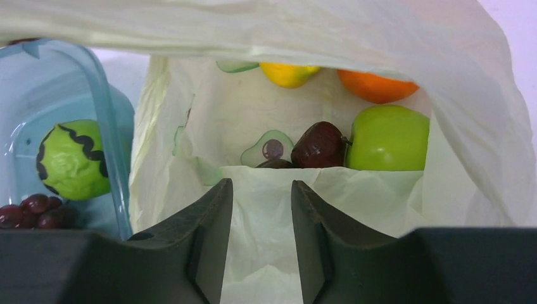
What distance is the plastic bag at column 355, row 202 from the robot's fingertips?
3.5in
